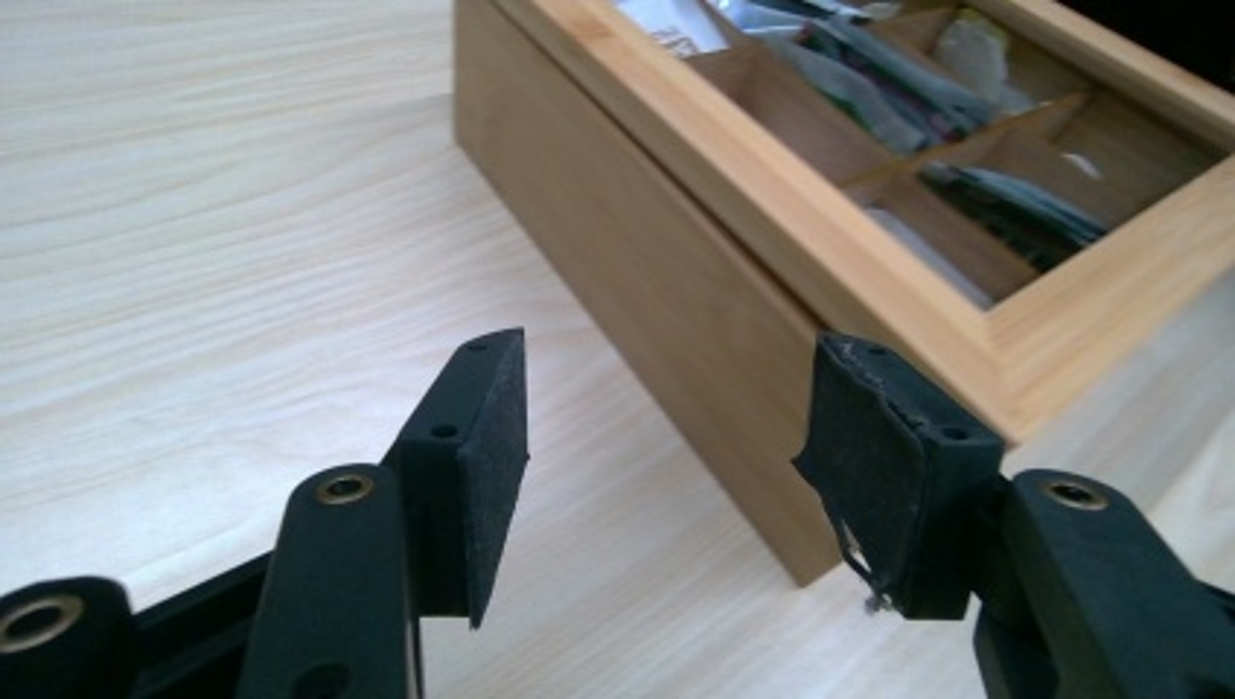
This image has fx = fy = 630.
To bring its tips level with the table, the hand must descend 8.7 centimetres.
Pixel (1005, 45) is 7.3 centimetres above the table.
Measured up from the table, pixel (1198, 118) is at 8.8 centimetres.
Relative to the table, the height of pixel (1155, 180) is 5.9 centimetres.
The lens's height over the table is 17.9 centimetres.
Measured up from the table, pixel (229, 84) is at 0.0 centimetres.
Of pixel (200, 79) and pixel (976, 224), pixel (200, 79) is lower.
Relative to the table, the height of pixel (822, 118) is 6.9 centimetres.
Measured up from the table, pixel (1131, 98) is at 7.9 centimetres.
